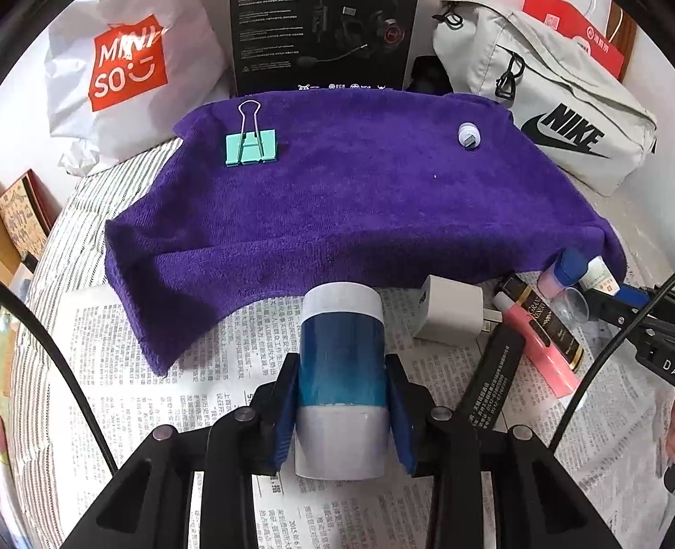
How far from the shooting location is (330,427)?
0.078 metres

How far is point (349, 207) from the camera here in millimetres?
177

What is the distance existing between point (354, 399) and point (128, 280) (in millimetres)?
103

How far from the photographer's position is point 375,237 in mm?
121

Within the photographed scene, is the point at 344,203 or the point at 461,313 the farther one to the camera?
the point at 344,203

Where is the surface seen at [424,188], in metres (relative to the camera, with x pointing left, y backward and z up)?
(-0.065, -0.194, 0.065)

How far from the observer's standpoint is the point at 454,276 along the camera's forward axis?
0.146m

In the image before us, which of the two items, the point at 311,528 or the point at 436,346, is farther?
the point at 436,346

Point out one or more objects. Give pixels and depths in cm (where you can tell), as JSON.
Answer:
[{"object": "purple towel", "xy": [346, 211], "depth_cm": 17.5}, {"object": "black box", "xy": [324, 31]}, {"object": "white Miniso bag", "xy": [120, 67]}]

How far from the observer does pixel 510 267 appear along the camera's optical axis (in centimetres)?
15.1

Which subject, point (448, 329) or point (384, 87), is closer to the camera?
point (448, 329)

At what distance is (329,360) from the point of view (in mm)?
89

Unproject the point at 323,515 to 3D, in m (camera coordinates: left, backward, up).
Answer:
(0.006, -0.083, -0.100)

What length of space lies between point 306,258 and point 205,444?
0.278 feet

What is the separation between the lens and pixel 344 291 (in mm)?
104

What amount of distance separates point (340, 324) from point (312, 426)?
3.7cm

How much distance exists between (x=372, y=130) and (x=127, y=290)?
9.58 inches

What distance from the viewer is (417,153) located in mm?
224
